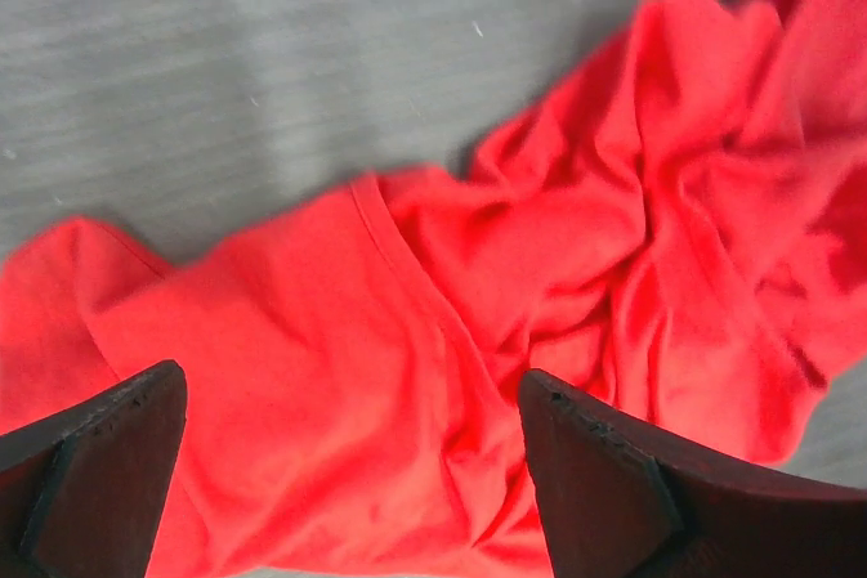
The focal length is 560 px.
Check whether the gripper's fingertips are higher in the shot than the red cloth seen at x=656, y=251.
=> no
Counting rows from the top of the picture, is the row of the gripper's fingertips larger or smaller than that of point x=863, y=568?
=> smaller
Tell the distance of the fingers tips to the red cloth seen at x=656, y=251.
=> 6.2 inches
